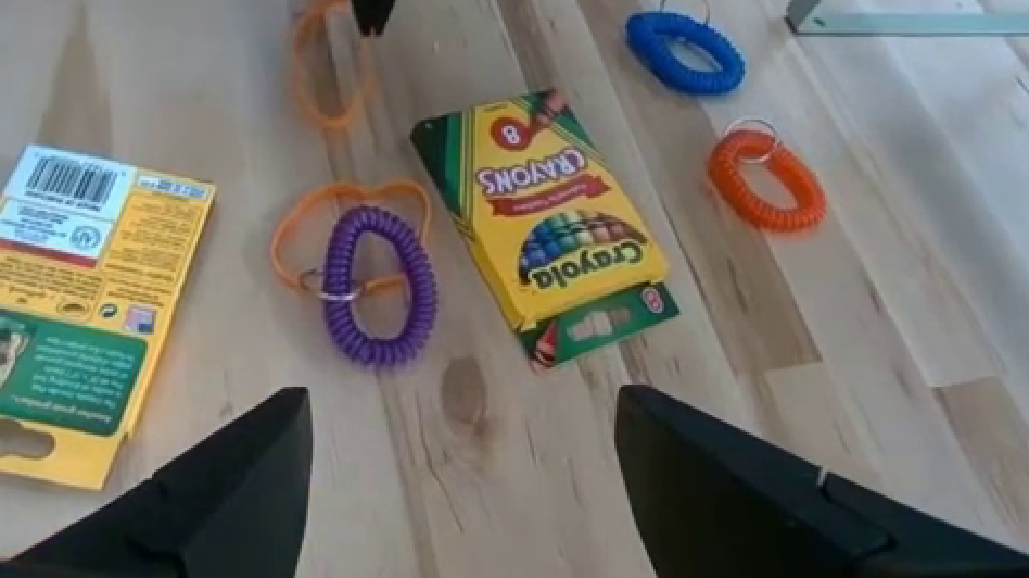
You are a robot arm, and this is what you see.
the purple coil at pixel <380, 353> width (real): 0.04 metres
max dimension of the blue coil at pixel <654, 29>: 0.06 metres
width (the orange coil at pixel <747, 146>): 0.05 metres
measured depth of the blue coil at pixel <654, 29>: 0.35 metres
